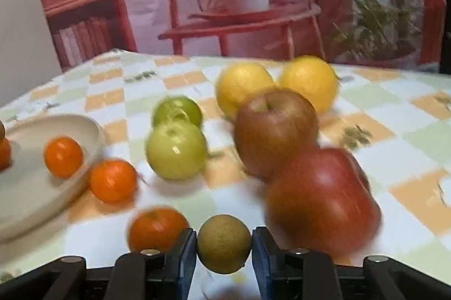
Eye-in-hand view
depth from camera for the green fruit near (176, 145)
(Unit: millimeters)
260 mm.
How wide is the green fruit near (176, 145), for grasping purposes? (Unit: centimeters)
4.7 cm.
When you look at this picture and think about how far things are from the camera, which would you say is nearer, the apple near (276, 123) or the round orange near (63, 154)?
The apple.
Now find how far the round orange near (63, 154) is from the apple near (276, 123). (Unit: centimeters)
17.9 cm.
